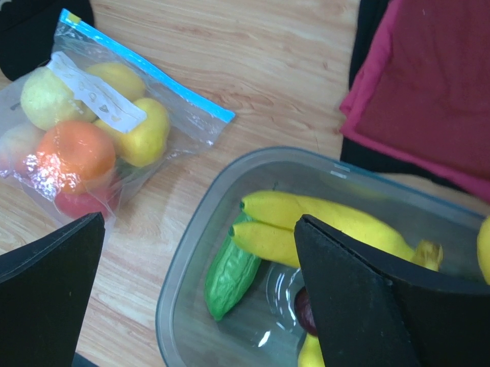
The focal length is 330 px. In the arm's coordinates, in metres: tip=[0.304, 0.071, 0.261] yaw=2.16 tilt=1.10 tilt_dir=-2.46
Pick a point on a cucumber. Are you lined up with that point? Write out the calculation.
Cucumber: pixel (235, 263)
Spot straight below the gripper: (231, 236)
Error right in the image ≈ 0.000 m
Error up in the image ≈ -0.025 m
Image right, in the arm's axes = (cos(yaw), sin(yaw)) = (cos(2.16), sin(2.16)) = (-0.556, 0.831)
Image up, in the arm's axes = (-sin(yaw), cos(yaw)) = (-0.831, -0.556)
Move = error right * image right + error up * image up = 0.000 * (-0.556, 0.831) + (-0.025) * (-0.831, -0.556) = (0.021, 0.014) m
New position = tip + move = (0.304, 0.071) + (0.021, 0.014) = (0.325, 0.085) m
Distance to move = sqrt(0.021^2 + 0.014^2) = 0.025 m
Lined up (within 0.02 m)? 0.025 >= 0.02, so no
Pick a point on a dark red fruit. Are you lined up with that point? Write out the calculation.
Dark red fruit: pixel (301, 317)
Spot straight below the gripper: (231, 236)
Error right in the image ≈ 0.061 m
Error up in the image ≈ -0.076 m
Image right, in the arm's axes = (cos(yaw), sin(yaw)) = (cos(2.16), sin(2.16)) = (-0.556, 0.831)
Image up, in the arm's axes = (-sin(yaw), cos(yaw)) = (-0.831, -0.556)
Move = error right * image right + error up * image up = 0.061 * (-0.556, 0.831) + (-0.076) * (-0.831, -0.556) = (0.029, 0.093) m
New position = tip + move = (0.304, 0.071) + (0.029, 0.093) = (0.333, 0.164) m
Distance to move = sqrt(0.029^2 + 0.093^2) = 0.097 m
Lined up (within 0.02 m)? 0.097 >= 0.02, so no
